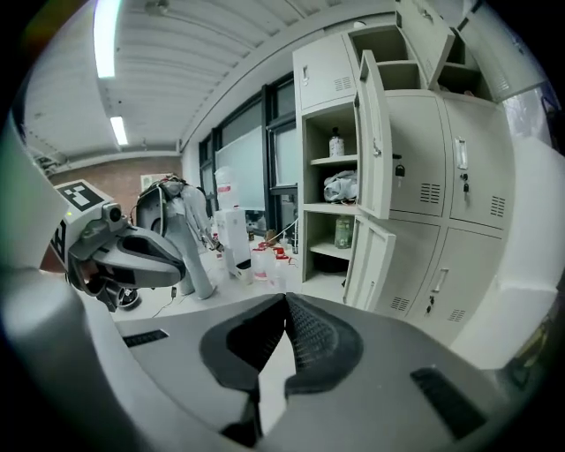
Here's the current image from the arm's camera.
What's the z-distance of point (324, 121) from the camera?
1) 55.8 centimeters
2) 93.1 centimeters
1)

What's the z-distance of point (214, 130) from the camera?
1) 93.0 centimeters
2) 152.3 centimeters
3) 249.2 centimeters
3)

What's the z-distance of point (229, 216) from the camera?
1) 78.2 centimeters
2) 308.4 centimeters
3) 155.3 centimeters
3)

